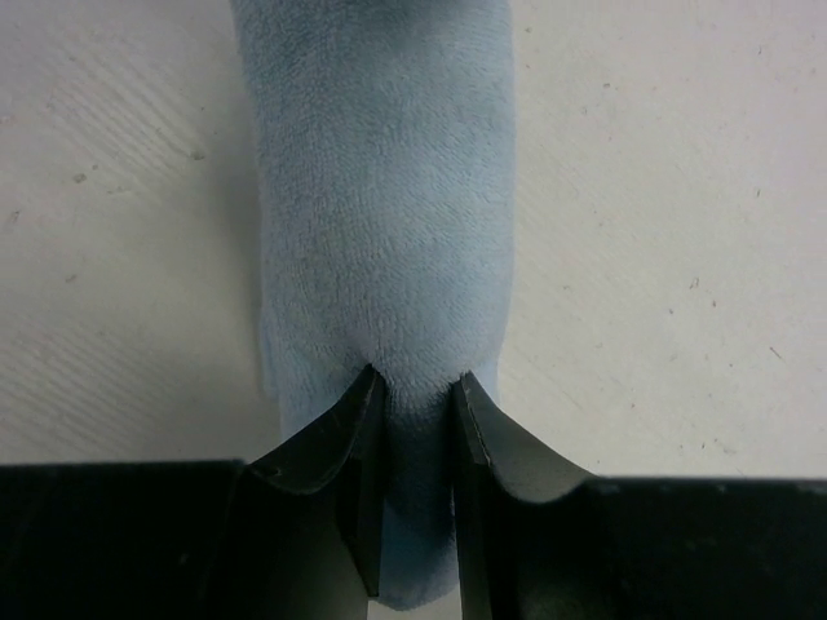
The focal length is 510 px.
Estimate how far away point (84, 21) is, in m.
0.16
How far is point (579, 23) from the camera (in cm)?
22.5
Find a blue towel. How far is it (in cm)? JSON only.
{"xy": [383, 97], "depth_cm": 13.4}
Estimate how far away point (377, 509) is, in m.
0.12
